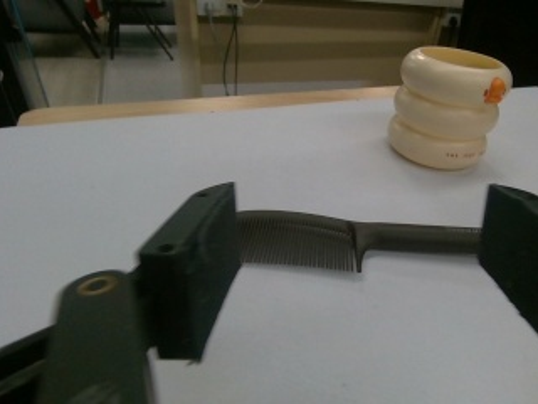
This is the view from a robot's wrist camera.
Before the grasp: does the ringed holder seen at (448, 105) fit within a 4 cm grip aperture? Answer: no
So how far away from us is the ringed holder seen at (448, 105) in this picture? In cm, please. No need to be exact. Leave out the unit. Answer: 33
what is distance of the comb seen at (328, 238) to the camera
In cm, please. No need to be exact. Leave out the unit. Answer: 25
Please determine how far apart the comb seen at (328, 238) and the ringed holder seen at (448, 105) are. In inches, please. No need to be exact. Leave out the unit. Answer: 7
